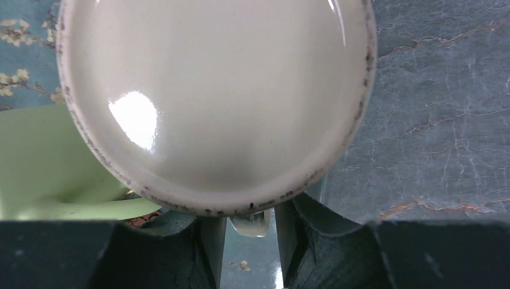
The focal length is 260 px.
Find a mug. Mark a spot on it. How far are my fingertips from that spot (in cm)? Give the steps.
Where the fingertips would meet: at (250, 174), depth ~ 15.0 cm
Mug: at (216, 90), depth ~ 6.7 cm
Ahead = object depth - fingertip depth = 6.7 - 15.0 = -8.3 cm
Right of the fingertips ~ -0.8 cm
Down from the fingertips ~ -3.1 cm
Total distance = sqrt(ahead**2 + right**2 + down**2) = sqrt((-8.3)**2 + (-0.8)**2 + (-3.1)**2) = 8.9 cm
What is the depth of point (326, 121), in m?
0.06
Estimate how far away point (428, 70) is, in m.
0.18
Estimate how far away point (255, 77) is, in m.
0.06
